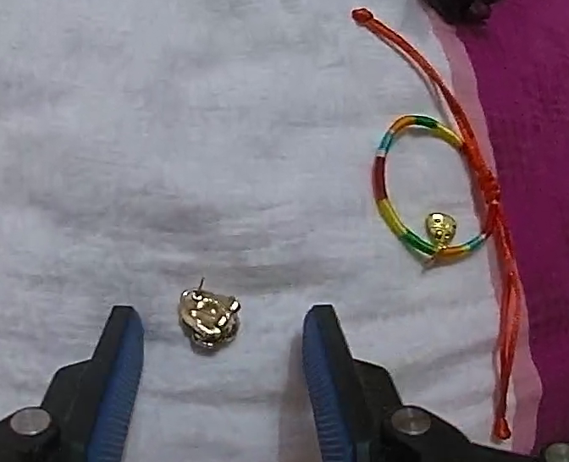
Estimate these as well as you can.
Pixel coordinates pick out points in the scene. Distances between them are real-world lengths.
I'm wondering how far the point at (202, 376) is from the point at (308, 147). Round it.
About 7 cm, straight-line.
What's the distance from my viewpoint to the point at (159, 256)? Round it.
I'd estimate 12 cm.
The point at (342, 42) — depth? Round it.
About 16 cm.
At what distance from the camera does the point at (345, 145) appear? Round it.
Somewhere near 15 cm.
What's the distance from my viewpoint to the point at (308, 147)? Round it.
Looks like 15 cm.
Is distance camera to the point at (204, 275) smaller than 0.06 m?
Nope.
